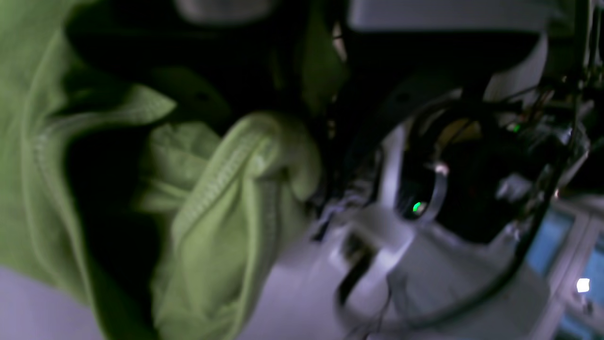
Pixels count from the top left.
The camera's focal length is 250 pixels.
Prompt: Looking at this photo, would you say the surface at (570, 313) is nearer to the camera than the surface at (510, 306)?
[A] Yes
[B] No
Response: B

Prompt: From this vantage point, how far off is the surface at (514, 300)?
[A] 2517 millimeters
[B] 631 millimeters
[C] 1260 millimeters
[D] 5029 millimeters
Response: B

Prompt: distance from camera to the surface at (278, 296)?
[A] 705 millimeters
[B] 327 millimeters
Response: B

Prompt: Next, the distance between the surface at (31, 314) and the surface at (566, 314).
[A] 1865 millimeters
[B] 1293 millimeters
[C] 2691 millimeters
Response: A

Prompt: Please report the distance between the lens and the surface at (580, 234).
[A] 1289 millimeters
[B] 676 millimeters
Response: A

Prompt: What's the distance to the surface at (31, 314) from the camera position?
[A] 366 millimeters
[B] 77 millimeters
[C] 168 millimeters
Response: C

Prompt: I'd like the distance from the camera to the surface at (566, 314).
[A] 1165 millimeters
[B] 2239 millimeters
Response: A

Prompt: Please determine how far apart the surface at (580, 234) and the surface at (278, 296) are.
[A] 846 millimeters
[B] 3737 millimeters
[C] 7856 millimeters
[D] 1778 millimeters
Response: D

